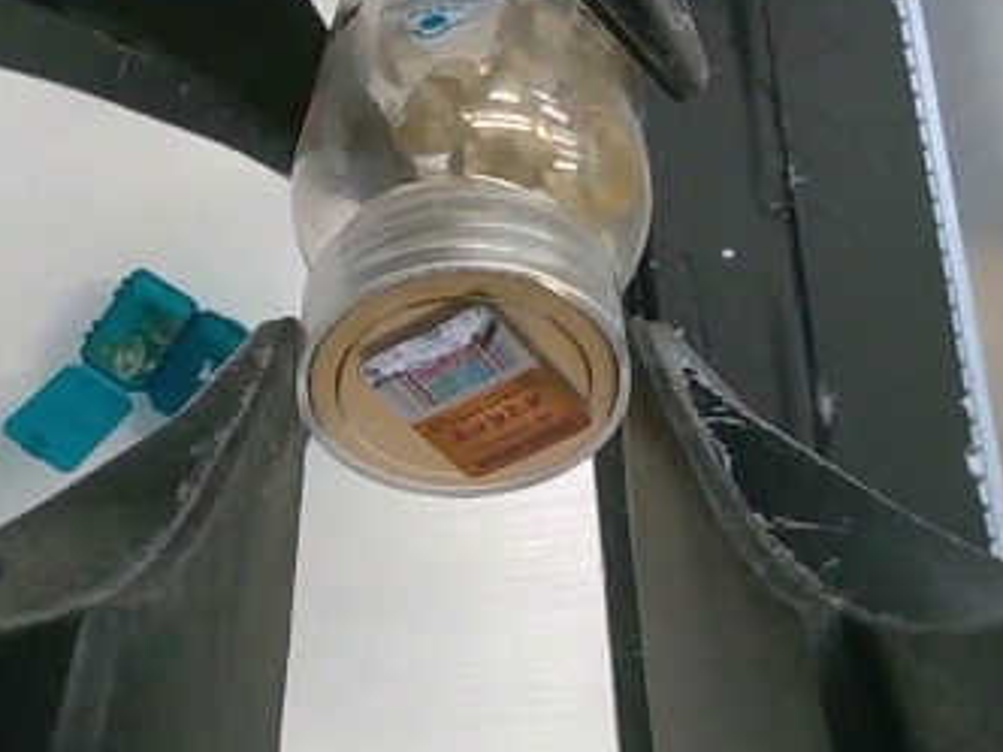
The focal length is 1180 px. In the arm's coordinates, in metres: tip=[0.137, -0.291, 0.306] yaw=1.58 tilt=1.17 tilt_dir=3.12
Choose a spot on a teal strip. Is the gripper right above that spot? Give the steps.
Teal strip: pixel (134, 366)
Where the gripper would land: (476, 348)
Error right in the image ≈ -0.108 m
Error up in the image ≈ 0.040 m
Image right, in the arm's axes = (cos(yaw), sin(yaw)) = (cos(1.58), sin(1.58)) = (-0.009, 1.000)
Image up, in the arm's axes = (-sin(yaw), cos(yaw)) = (-1.000, -0.009)
Move = error right * image right + error up * image up = -0.108 * (-0.009, 1.000) + 0.040 * (-1.000, -0.009) = (-0.039, -0.108) m
Goal = tip + move = (0.137, -0.291) + (-0.039, -0.108) = (0.098, -0.399) m
Distance to move = sqrt((-0.039)^2 + (-0.108)^2) = 0.115 m
Lined up (within 0.02 m)? 0.115 >= 0.02, so no
